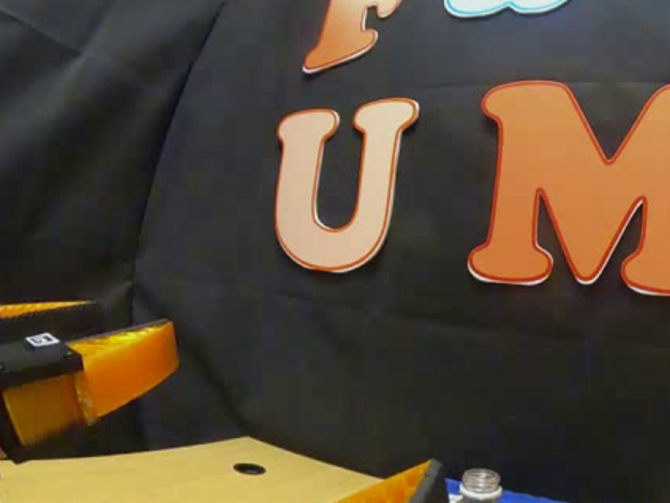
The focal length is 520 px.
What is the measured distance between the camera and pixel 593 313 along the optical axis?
491 millimetres

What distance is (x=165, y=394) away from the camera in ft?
3.15

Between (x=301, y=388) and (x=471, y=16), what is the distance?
685 millimetres

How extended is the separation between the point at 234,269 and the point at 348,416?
339 mm

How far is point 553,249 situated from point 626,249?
0.08 m

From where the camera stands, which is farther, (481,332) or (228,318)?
(228,318)

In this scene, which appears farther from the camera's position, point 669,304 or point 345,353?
point 345,353

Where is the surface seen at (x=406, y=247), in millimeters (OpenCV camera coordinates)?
(94, -6, 653)

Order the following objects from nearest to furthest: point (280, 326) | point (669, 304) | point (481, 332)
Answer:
point (669, 304), point (481, 332), point (280, 326)

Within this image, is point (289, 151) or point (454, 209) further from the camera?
point (289, 151)

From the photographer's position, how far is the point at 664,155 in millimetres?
453

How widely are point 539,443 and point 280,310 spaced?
44.3cm

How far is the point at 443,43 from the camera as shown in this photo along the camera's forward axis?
27.22 inches

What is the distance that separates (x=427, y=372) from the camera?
2.040 feet

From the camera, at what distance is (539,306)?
0.53 meters

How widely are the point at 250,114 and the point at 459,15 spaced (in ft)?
1.40

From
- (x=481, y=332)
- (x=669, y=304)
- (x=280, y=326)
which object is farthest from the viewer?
(x=280, y=326)

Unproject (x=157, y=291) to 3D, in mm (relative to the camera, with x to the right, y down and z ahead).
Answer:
(-374, 87, 988)

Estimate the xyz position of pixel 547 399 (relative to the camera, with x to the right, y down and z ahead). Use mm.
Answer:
(231, 197, 519)

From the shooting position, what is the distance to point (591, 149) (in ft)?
1.67

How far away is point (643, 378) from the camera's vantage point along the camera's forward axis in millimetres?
449

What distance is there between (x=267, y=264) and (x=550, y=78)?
1.737 ft

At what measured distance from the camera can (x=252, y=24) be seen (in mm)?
1013
